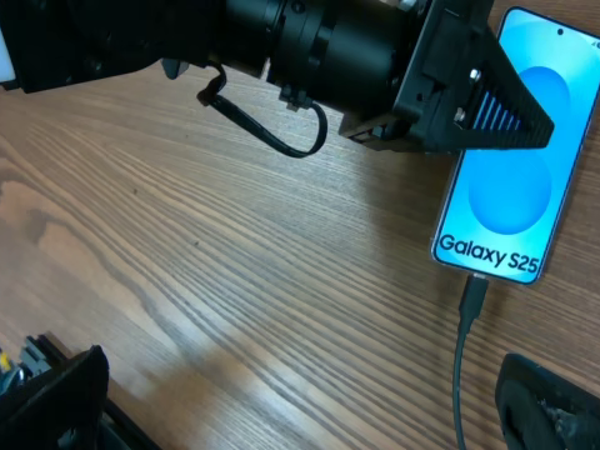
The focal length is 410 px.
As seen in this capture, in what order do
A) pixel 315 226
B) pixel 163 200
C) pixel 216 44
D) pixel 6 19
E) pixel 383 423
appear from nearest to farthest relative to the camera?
1. pixel 6 19
2. pixel 216 44
3. pixel 383 423
4. pixel 315 226
5. pixel 163 200

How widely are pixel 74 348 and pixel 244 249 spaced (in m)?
0.248

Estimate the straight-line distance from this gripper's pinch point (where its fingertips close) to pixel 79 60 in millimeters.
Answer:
126

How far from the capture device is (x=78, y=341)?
1.439ft

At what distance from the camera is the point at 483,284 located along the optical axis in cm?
23.5

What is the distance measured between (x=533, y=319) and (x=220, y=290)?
0.238 meters

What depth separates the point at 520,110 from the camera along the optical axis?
8.07 inches

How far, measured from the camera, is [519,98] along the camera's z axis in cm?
20.2

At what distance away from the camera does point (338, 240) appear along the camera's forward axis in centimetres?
30.7

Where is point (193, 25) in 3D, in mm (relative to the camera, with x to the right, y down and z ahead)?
(-41, -76, 154)

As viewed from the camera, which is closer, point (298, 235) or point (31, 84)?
point (31, 84)

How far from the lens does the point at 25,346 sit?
0.485 m

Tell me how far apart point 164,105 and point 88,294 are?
219 millimetres

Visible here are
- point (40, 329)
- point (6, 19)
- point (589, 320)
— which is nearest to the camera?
point (6, 19)

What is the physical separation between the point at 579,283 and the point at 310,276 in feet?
0.572

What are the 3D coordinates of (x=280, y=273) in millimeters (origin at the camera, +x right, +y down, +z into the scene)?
(-16, 39, 327)

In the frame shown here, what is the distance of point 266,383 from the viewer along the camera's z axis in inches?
12.70

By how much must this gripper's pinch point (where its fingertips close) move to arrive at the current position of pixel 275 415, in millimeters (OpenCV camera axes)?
(-19, 114, 221)

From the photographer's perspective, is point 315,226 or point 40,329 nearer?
point 315,226

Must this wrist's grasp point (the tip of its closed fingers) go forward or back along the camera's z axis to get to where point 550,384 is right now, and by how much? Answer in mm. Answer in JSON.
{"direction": "back", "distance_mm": 19}

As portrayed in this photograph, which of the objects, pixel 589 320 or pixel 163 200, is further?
pixel 163 200

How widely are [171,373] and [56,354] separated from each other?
170 mm

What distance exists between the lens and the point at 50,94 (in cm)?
51.9

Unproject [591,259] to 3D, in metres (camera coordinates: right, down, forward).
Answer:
(0.168, 0.020, 0.231)

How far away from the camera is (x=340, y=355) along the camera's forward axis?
29.6 cm

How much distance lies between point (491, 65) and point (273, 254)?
0.682 ft

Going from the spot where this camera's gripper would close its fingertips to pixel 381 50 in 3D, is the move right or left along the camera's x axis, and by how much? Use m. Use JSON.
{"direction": "right", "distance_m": 0.036}
